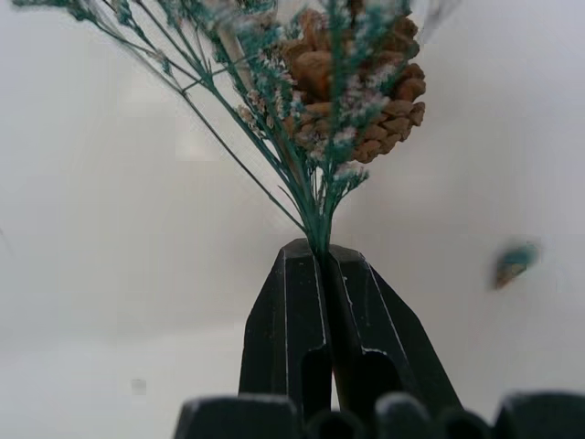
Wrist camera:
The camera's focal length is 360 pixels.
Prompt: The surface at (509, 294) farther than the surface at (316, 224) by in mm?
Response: Around 61 mm deeper.

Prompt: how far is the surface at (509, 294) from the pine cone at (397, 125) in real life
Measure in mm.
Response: I get 106 mm.

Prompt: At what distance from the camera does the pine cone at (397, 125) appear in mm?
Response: Roughly 93 mm.

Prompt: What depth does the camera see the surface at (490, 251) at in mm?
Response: The camera is 152 mm from the surface at (490, 251).

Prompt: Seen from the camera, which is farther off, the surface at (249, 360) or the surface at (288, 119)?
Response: The surface at (288, 119), I'd say.

